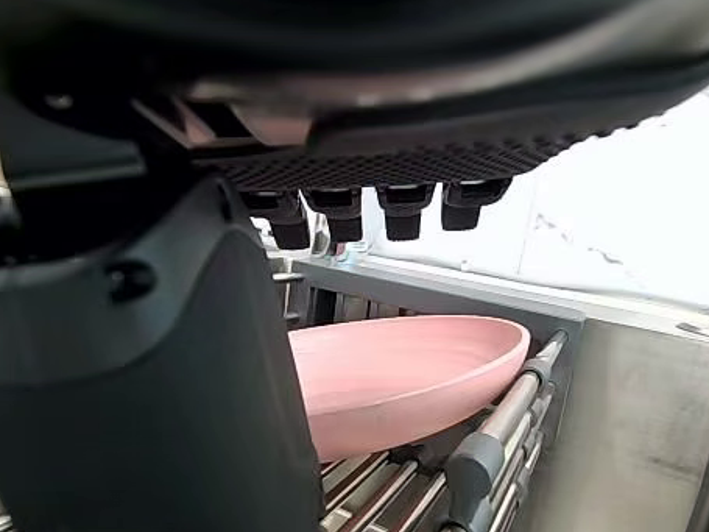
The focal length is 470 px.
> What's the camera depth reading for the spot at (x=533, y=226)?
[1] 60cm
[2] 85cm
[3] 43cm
[3] 43cm
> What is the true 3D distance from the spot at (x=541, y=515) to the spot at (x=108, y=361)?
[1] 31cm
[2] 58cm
[1] 31cm
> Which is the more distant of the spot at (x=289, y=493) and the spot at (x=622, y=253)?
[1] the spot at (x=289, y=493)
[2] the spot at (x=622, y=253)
[2] the spot at (x=622, y=253)
